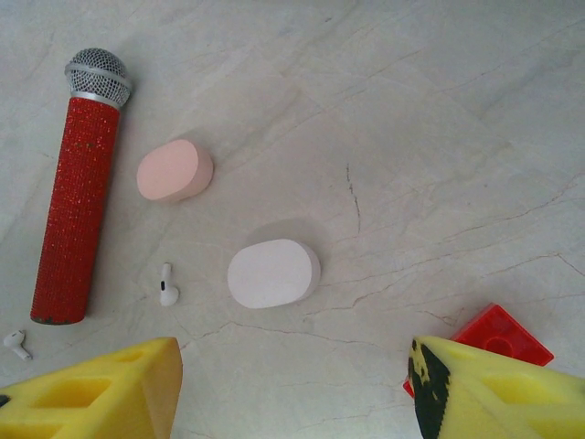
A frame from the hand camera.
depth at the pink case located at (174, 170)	26.4 cm
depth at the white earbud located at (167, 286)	27.1 cm
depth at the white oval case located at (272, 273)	22.1 cm
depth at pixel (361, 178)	23.3 cm
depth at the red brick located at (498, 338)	17.2 cm
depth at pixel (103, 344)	30.3 cm
